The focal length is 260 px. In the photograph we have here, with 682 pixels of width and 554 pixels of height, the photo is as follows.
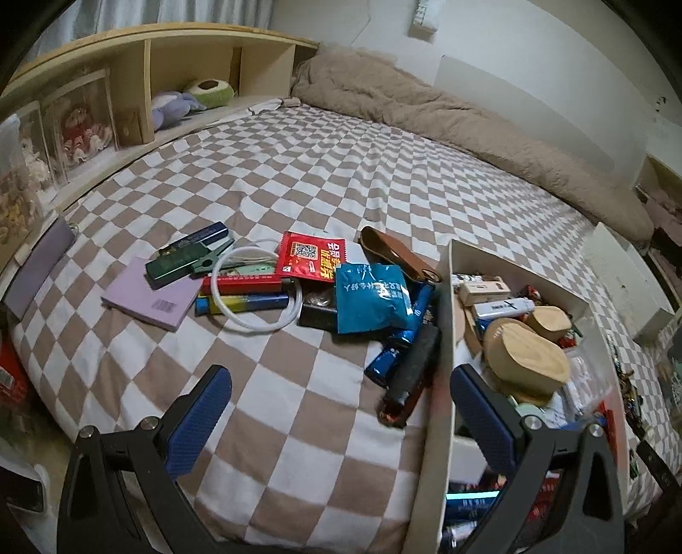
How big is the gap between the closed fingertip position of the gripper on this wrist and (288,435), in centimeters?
6.9

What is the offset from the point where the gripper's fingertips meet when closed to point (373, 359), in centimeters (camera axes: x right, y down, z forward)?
(2.9, 2.1, 8.3)

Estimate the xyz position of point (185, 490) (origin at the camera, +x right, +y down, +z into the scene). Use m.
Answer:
(-0.100, 0.129, 0.112)

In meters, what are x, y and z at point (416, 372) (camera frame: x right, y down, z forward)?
(0.059, 0.060, 0.185)

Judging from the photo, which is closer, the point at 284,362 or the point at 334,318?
the point at 284,362

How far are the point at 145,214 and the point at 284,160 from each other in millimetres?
278

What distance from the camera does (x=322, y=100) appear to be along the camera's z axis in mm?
792

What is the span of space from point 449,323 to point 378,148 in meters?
0.573

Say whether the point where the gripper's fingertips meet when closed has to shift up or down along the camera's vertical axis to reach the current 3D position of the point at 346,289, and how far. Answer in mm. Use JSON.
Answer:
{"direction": "up", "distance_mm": 37}

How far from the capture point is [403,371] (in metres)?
0.186

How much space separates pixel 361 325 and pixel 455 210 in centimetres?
36.1

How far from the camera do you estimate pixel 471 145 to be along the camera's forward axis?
0.789 meters

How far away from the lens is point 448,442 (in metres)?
0.128

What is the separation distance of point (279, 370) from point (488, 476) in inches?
6.87

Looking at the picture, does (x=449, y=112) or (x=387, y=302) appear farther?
(x=449, y=112)

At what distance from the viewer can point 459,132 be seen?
30.99 inches

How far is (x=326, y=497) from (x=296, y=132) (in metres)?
0.704

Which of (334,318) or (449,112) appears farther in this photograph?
(449,112)

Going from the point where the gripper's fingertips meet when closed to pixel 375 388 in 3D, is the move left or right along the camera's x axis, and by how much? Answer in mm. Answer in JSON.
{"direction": "right", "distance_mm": 29}

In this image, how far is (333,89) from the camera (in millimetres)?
771

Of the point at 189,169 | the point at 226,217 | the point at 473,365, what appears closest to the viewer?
the point at 473,365

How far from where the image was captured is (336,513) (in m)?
0.122

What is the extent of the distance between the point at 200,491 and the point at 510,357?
234mm

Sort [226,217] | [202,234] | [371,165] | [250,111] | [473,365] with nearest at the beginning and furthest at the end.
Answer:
[473,365] → [202,234] → [226,217] → [371,165] → [250,111]

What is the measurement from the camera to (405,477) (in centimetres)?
14.4

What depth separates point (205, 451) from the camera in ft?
0.423

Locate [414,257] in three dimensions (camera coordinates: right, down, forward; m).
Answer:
(0.080, -0.037, 0.265)
